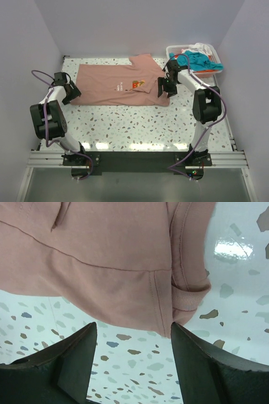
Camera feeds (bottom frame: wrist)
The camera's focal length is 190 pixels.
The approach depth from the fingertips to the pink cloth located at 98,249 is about 5.8 centimeters.
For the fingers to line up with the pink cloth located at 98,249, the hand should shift 3.1 centimeters to the left.
